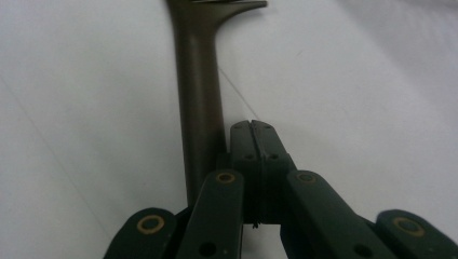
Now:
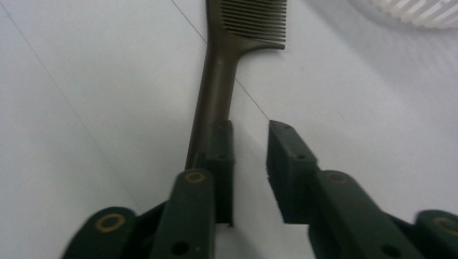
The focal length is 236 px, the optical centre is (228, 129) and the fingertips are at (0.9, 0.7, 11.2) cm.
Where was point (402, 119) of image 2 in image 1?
[420, 117]
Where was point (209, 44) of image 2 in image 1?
[173, 20]
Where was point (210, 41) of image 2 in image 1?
[174, 17]
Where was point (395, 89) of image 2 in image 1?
[414, 79]
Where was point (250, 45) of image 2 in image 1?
[224, 12]
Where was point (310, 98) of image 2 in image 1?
[308, 90]
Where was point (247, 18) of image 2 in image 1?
out of view
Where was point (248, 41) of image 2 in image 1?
[222, 7]
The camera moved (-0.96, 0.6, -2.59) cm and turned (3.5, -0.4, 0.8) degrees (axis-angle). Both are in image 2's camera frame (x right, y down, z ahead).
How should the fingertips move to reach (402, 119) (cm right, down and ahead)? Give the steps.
In image 1: (420, 117)
Lens distortion: small
Corrected for the turn = (420, 117) rotated by (-3.5, 0.4, -0.8) degrees = (422, 129)
Shift in x = 422 - 402 = 20 px
Pixels from centre = 422 - 228 = 194 px
Depth = (focal length * move right - pixels from centre * move ahead) / shift = (236 * (-0.96) - 194 * (-2.59)) / 20 = (-226.56 - (-502.46)) / 20 = 275.9 / 20 = 13.8 cm
Right of the camera = (x - centre x) * depth / focal length = (402 - 228) * 13.8 / 236 = 10.2 cm
Down from the camera = (y - centre y) * depth / focal length = (119 - 129) * 13.8 / 236 = -0.6 cm
From the fingertips = (right, down, depth) - fingertips = (10.2, -0.6, 13.8) - (0.9, 0.7, 11.2) = (9.3, -1.3, 2.6) cm
Between the fingers? no
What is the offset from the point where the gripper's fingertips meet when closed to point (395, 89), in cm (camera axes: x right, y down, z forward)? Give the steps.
In image 1: (414, 79)
Lens distortion: small
Corrected for the turn = (414, 79) rotated by (-3.5, 0.4, -0.8) degrees = (414, 91)
Shift in x = 414 - 395 = 19 px
Pixels from centre = 414 - 228 = 186 px
Depth = (focal length * move right - pixels from centre * move ahead) / shift = (236 * (-0.96) - 186 * (-2.59)) / 19 = (-226.56 - (-481.74)) / 19 = 255.18 / 19 = 13.4 cm
Right of the camera = (x - centre x) * depth / focal length = (395 - 228) * 13.4 / 236 = 9.5 cm
Down from the camera = (y - centre y) * depth / focal length = (89 - 129) * 13.4 / 236 = -2.3 cm
From the fingertips = (right, down, depth) - fingertips = (9.5, -2.3, 13.4) - (0.9, 0.7, 11.2) = (8.6, -3.0, 2.2) cm
Between the fingers? no
